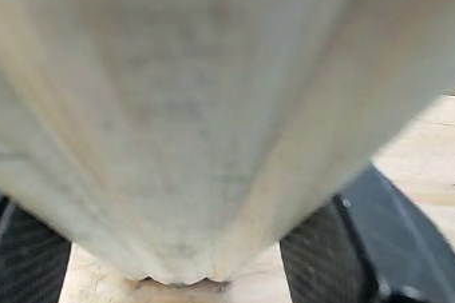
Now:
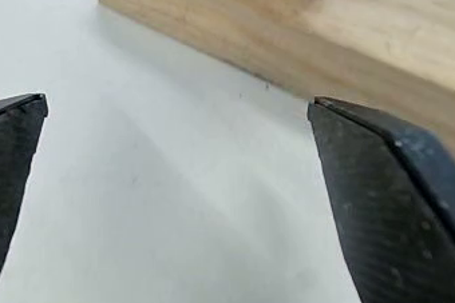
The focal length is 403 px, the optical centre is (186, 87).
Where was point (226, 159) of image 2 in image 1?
out of view
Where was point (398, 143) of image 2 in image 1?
on the gripper
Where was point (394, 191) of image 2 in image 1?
on the gripper
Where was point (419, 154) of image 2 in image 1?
on the gripper
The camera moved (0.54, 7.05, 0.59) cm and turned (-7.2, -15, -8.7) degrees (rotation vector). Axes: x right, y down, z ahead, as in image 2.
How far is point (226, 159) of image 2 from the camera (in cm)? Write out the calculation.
Match in image 1: out of view, so can't triangulate
Depth by eye ≈ 11.9 cm
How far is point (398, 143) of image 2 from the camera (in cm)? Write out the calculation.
Match in image 1: it moves with the camera, so can't triangulate
Depth by eye ≈ 6.4 cm
